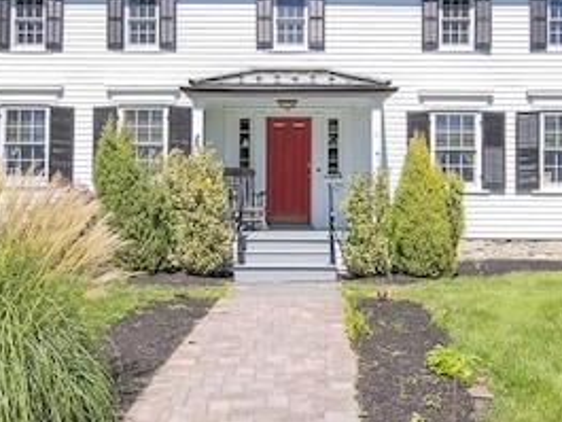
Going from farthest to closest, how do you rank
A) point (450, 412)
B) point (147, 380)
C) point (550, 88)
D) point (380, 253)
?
point (550, 88), point (380, 253), point (147, 380), point (450, 412)

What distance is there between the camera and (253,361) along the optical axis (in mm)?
6198

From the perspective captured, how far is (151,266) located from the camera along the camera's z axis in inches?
451

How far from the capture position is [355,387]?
537 centimetres

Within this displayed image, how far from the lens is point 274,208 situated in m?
14.0

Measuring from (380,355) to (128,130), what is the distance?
707 centimetres

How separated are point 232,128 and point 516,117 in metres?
5.70

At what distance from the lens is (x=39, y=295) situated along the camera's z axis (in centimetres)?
385

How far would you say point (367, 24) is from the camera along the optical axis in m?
13.4

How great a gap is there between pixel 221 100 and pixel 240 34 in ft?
4.99

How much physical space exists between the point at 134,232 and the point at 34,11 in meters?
5.53

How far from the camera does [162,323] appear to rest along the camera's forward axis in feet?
25.5

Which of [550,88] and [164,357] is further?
[550,88]

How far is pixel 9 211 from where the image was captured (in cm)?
396

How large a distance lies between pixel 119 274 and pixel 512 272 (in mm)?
8828

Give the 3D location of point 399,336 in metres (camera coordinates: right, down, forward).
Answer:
(1.18, 1.23, 6.84)

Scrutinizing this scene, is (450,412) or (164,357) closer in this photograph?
(450,412)

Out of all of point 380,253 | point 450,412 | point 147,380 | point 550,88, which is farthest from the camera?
point 550,88

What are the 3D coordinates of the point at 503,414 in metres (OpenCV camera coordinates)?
(1.46, 1.33, 4.53)

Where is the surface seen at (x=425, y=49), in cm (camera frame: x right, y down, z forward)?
(290, -326, 1340)

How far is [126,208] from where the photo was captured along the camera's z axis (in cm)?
1121

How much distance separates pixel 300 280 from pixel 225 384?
227 inches

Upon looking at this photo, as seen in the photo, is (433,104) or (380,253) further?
(433,104)
